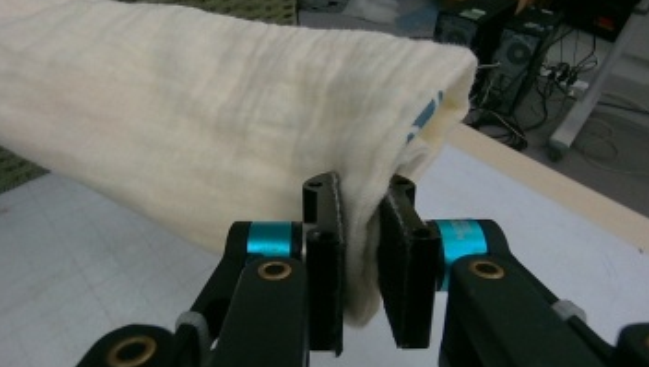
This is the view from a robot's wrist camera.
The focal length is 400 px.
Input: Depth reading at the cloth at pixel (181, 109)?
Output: Approx. 5.4 in
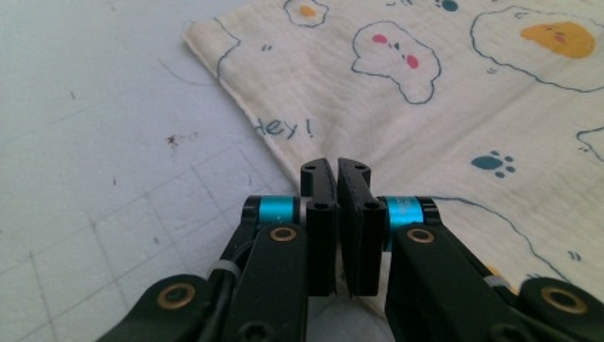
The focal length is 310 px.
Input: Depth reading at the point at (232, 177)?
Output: Approx. 4.9 in
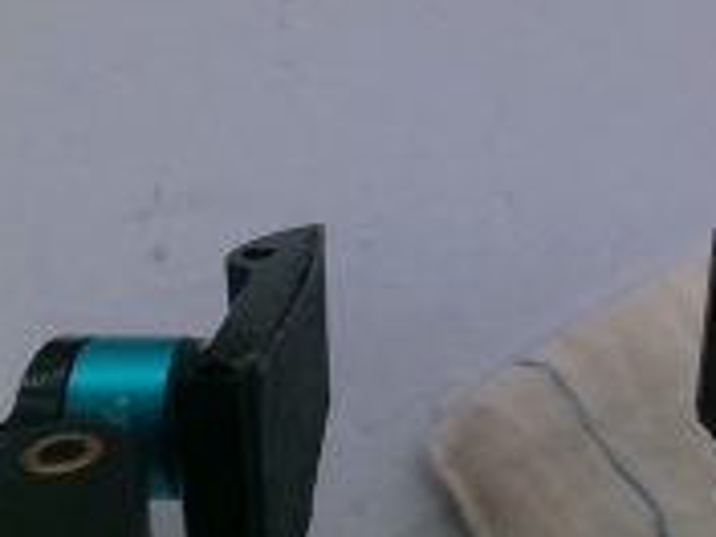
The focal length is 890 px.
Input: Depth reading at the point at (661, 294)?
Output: Approx. 5.5 in
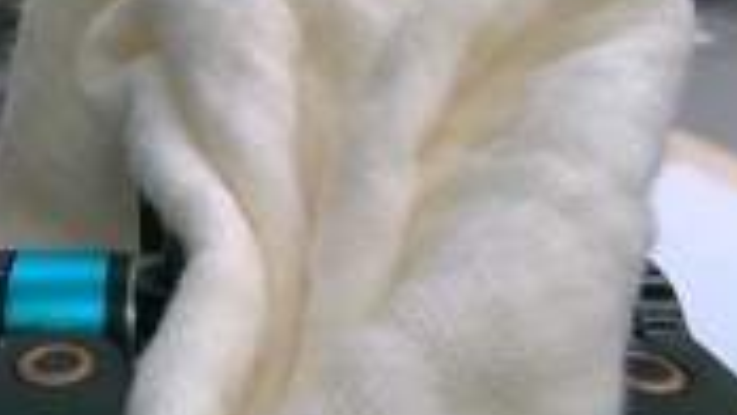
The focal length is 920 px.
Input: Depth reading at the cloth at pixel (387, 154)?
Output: Approx. 3.1 in
